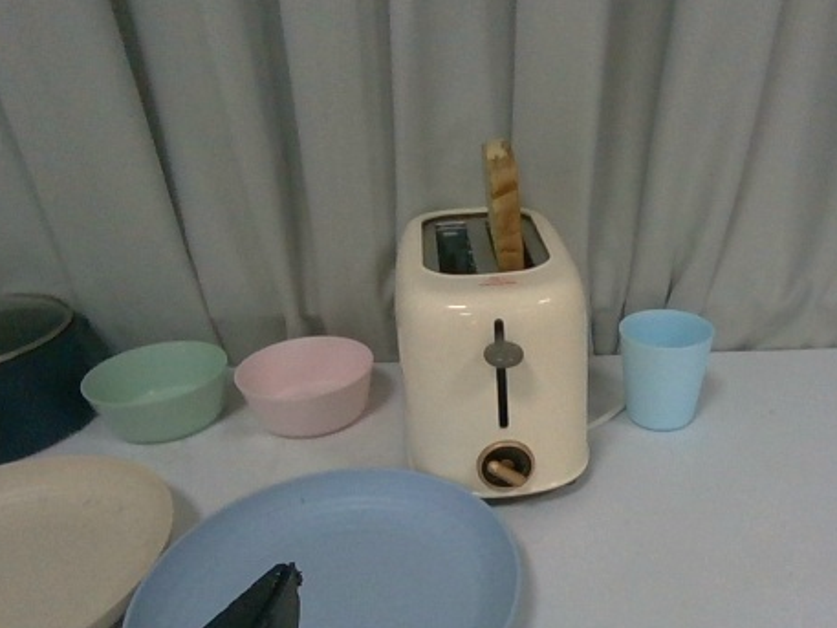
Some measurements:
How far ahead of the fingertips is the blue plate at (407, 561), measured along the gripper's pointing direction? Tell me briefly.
11.3 in along the approach axis.

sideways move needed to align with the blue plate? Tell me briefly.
Best guess: 3.0 in to the left.

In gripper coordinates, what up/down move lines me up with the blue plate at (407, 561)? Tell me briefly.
It's 10.2 in down in the gripper's frame.

